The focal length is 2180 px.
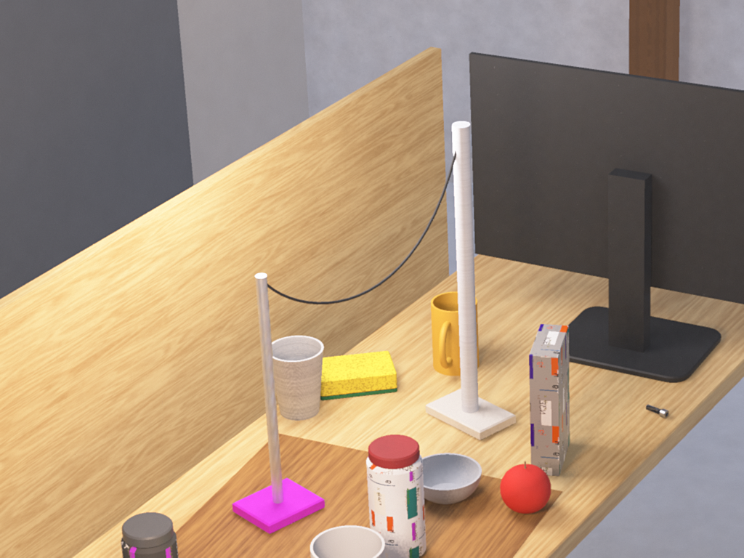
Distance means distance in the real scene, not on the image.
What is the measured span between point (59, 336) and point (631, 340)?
0.83m

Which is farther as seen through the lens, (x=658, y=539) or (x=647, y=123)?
(x=658, y=539)

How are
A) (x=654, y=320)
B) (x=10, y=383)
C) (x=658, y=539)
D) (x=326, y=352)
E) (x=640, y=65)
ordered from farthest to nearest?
(x=640, y=65), (x=658, y=539), (x=326, y=352), (x=654, y=320), (x=10, y=383)

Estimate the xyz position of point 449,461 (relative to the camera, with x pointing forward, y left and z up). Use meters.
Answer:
(2.859, -0.101, -0.240)

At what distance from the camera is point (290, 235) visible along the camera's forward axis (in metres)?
3.31

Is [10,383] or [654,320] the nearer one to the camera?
[10,383]

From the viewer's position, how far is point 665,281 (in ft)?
10.21

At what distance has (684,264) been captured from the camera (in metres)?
3.08

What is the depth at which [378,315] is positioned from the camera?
11.751ft

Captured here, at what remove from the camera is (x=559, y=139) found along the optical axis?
3103 millimetres

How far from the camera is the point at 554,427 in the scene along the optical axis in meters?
2.83

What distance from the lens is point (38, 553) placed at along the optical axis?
2.94m

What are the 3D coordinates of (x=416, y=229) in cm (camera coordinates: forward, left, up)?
(363.3, -7.4, 8.2)

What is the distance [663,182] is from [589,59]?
221.4 cm

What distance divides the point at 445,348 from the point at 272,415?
15.90 inches

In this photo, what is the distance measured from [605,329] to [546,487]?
20.12 inches

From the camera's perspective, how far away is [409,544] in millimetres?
2676
